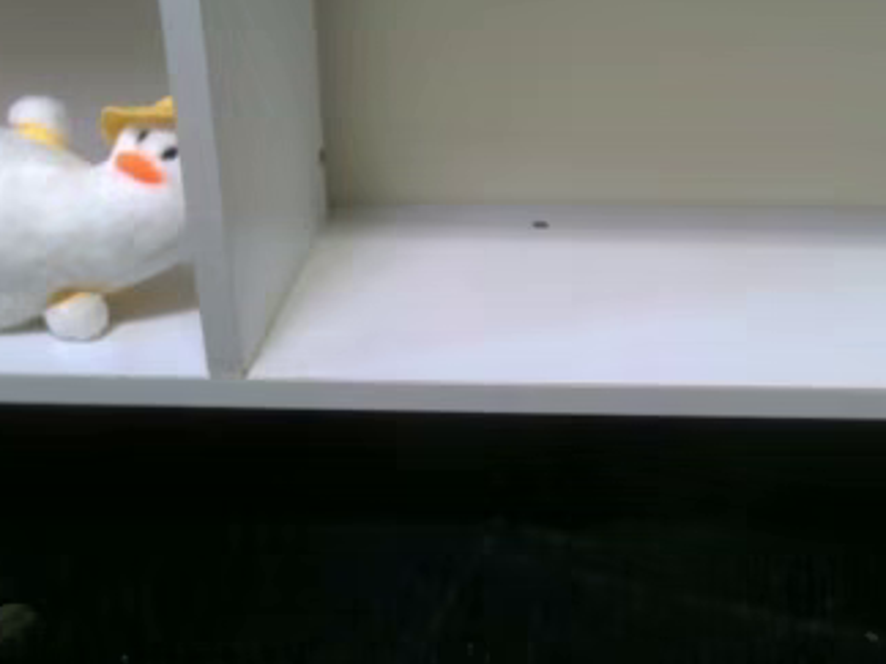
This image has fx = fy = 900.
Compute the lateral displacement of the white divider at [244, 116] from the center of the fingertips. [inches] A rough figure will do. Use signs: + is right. -3
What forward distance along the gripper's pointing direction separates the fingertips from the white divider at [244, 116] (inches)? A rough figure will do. 10
